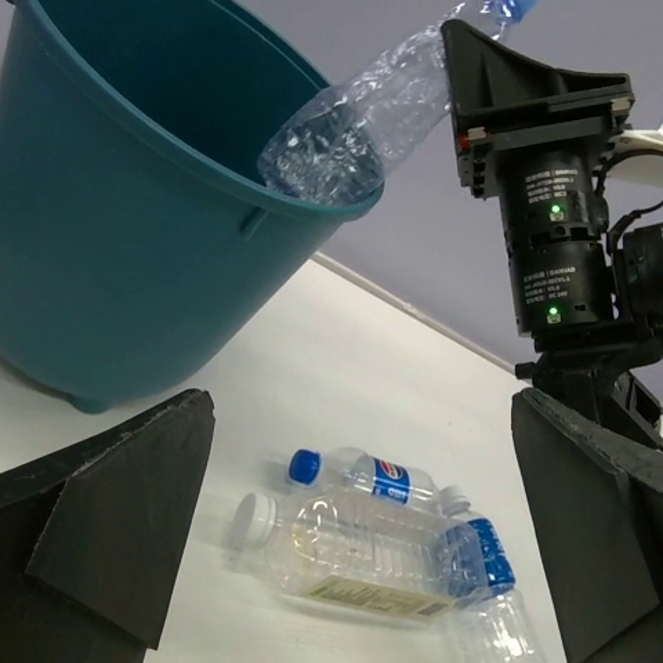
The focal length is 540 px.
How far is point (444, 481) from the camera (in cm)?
65.9
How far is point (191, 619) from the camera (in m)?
0.39
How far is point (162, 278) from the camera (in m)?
0.31
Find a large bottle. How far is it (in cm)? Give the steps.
Location: (341, 546)
Opposite edges: (340, 605), (364, 493)
Apparent size = sqrt((364 - 340)^2 + (605 - 493)^2) = 115 px
Physical size ≈ 9.5 cm
Depth = focal length * physical size / apparent size = 540 * 9.5 / 115 = 44.6 cm
